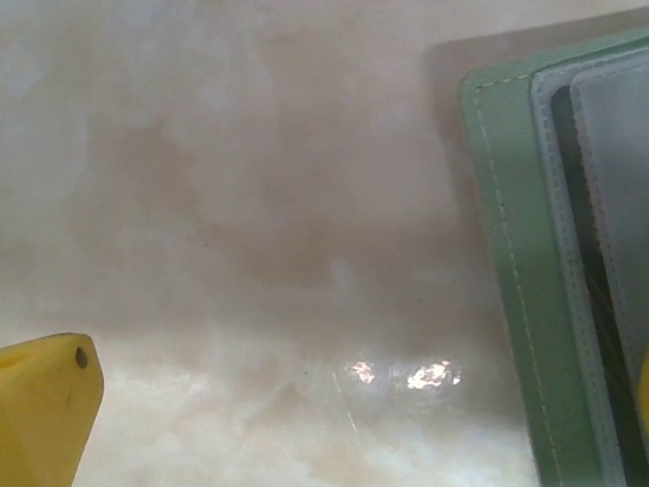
Q1. left/right distance from the fingertips to the card holder seen at (513,286)
A1. 2.7 cm right.

Q2. If the hand keeps moving straight where it points, how far until the fingertips are level with the card holder seen at (513,286)?
A2. 1.2 cm.

Q3. In the wrist-mounted camera's picture, how far above or below the tool's aim does the card holder seen at (513,286) appear?
A3. 0.8 cm up.

